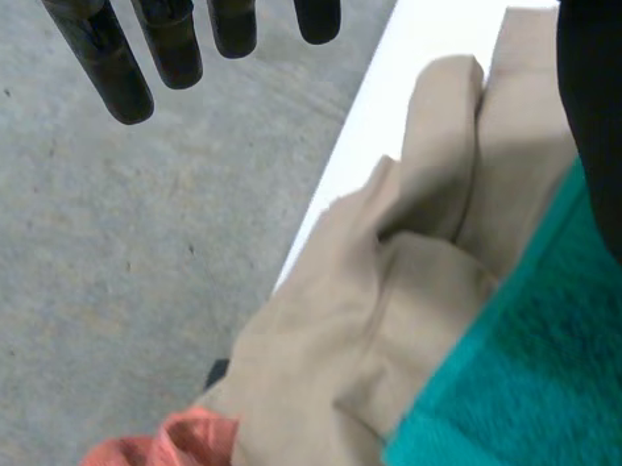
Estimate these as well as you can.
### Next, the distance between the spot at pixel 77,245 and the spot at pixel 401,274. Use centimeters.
43.5 cm

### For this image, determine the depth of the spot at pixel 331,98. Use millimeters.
593 mm

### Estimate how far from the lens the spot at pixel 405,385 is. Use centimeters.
18.0 cm

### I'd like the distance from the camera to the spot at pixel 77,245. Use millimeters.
527 mm

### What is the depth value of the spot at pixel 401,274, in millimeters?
183 mm

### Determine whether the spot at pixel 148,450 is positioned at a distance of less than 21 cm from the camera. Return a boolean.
False

